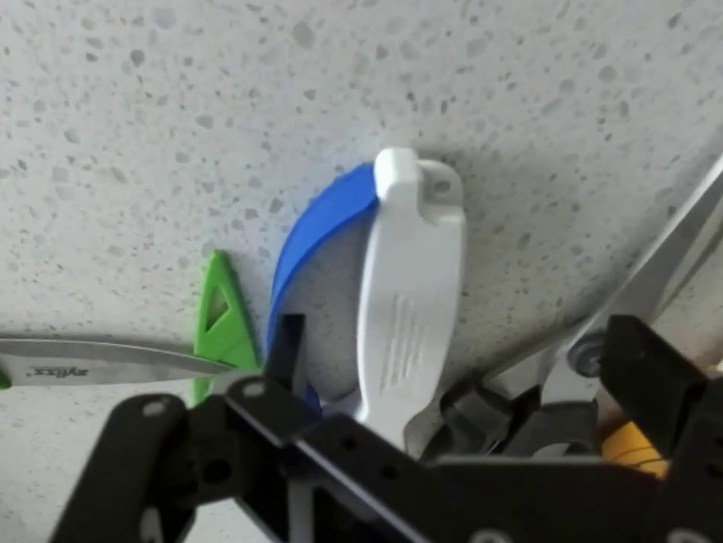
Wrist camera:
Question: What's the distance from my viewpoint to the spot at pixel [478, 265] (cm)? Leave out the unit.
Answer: 17.8

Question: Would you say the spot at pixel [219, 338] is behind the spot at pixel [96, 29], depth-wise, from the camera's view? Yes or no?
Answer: yes

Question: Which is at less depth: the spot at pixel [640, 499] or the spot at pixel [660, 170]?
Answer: spot at pixel [640, 499]

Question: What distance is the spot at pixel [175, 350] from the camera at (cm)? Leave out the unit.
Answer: 20.4

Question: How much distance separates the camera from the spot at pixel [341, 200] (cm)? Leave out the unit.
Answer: 15.2

